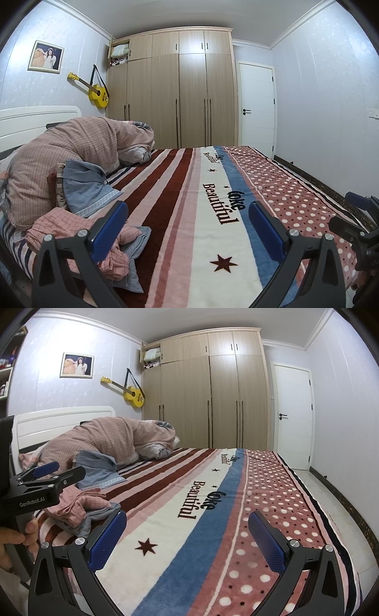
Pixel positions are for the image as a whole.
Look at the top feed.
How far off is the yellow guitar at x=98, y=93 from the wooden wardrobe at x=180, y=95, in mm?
They're about 1309 mm apart.

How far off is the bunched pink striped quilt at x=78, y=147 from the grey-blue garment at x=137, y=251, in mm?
They're about 550 mm apart.

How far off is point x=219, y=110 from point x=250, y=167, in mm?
They're about 1455 mm apart.

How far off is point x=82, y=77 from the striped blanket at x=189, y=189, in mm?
They're about 2132 mm apart.

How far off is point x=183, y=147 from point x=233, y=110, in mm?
They're about 962 mm apart.

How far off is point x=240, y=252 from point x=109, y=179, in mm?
They're about 771 mm apart.

